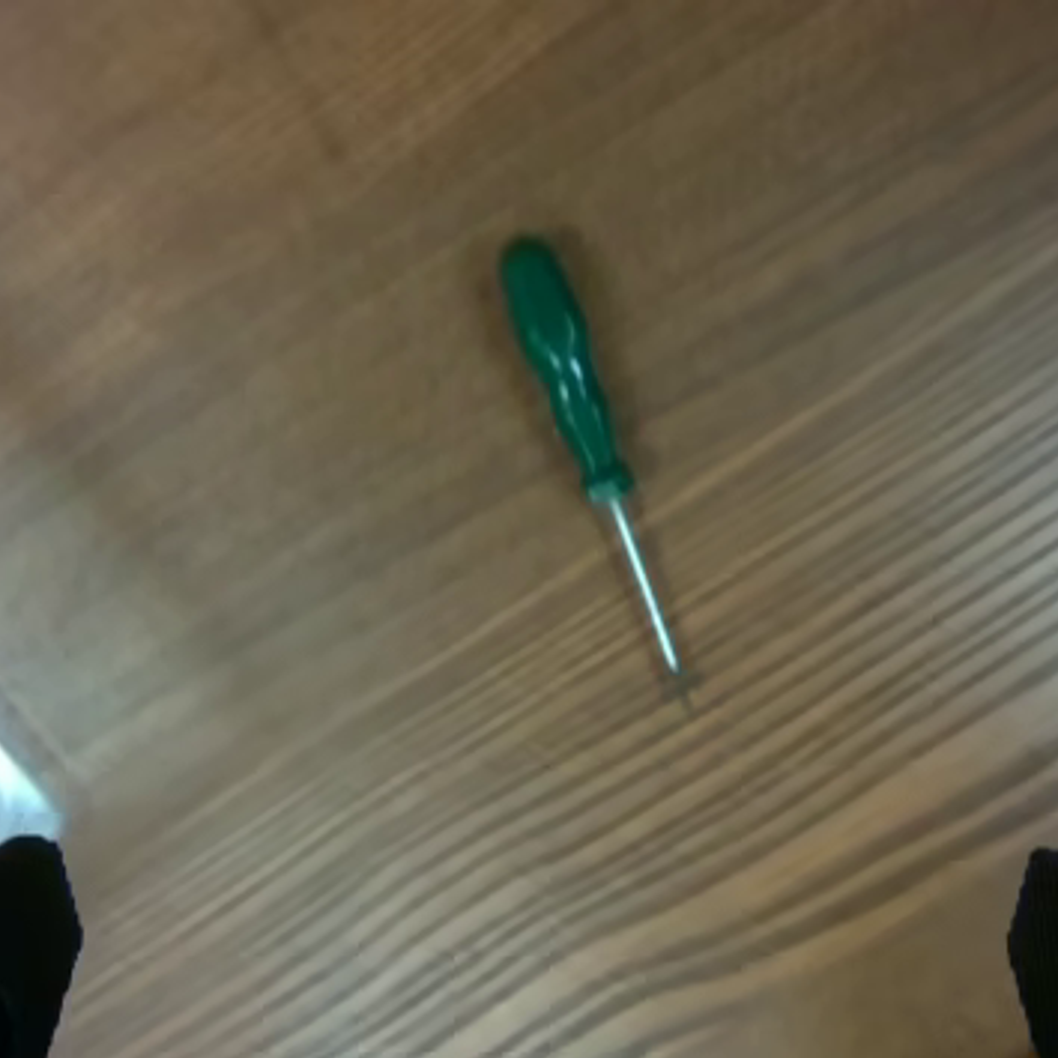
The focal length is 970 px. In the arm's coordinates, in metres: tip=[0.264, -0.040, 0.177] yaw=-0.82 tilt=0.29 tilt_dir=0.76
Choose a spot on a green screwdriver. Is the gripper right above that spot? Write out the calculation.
Green screwdriver: pixel (545, 315)
Spot straight below the gripper: (545, 564)
Error right in the picture ≈ 0.000 m
Error up in the picture ≈ 0.069 m
Picture right, in the arm's axes = (cos(yaw), sin(yaw)) = (cos(-0.82), sin(-0.82)) = (0.682, -0.731)
Picture up, in the arm's axes = (-sin(yaw), cos(yaw)) = (0.731, 0.682)
Move = error right × picture right + error up × picture up = 0.000 × (0.682, -0.731) + 0.069 × (0.731, 0.682) = (0.050, 0.047) m
New position = tip + move = (0.264, -0.040) + (0.050, 0.047) = (0.314, 0.007) m
Distance to move = √(0.050² + 0.047²) = 0.069 m
Lined up (within 0.02 m)? 0.069 ≥ 0.02, so no
